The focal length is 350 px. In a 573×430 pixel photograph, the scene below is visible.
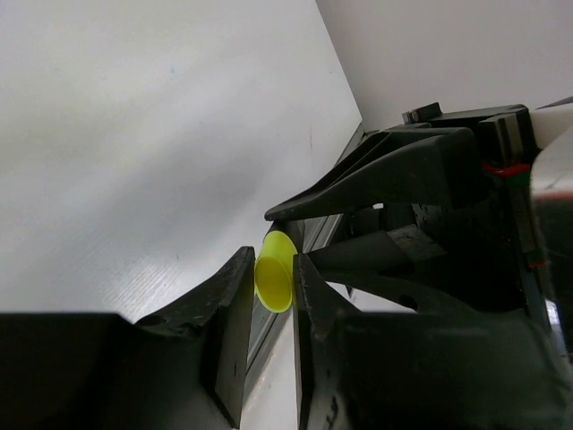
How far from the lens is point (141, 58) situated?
0.34m

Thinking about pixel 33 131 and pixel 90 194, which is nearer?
pixel 33 131

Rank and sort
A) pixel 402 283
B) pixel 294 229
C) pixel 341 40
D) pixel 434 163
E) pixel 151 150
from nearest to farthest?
pixel 434 163 < pixel 402 283 < pixel 294 229 < pixel 151 150 < pixel 341 40

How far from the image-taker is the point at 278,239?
16.3cm

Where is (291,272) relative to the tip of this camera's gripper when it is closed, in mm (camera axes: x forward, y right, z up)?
(0, 8, -7)

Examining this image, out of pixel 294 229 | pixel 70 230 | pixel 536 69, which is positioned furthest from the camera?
pixel 536 69

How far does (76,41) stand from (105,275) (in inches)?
7.70

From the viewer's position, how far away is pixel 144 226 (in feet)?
1.05

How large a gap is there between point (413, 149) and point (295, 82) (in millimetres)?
491

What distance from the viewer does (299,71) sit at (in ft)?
1.88

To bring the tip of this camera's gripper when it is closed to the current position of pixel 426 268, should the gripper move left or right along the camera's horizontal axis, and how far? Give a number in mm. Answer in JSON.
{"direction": "right", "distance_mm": 61}

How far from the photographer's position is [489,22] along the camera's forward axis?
604 millimetres

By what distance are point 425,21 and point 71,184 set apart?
0.66m

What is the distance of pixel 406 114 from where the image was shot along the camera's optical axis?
0.579ft

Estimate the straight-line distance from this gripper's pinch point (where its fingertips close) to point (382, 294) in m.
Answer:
0.05

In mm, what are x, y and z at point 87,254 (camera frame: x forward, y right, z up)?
(276, -158, -29)

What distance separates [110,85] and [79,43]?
0.04m

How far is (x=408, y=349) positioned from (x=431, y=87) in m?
0.79

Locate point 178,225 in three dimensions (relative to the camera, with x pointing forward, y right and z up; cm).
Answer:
(34.9, -10.7, -0.7)

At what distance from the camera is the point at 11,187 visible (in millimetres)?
242

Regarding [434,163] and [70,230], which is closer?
[434,163]

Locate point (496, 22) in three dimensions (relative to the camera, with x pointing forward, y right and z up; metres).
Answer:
(0.600, 0.362, 0.337)

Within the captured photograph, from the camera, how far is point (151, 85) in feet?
1.12

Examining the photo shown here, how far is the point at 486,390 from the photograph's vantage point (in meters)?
0.03

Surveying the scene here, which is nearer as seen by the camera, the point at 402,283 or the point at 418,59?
the point at 402,283

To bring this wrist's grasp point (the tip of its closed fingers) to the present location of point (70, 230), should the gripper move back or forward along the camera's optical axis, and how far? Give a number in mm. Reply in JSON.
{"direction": "forward", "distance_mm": 119}

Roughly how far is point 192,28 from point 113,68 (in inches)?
4.90
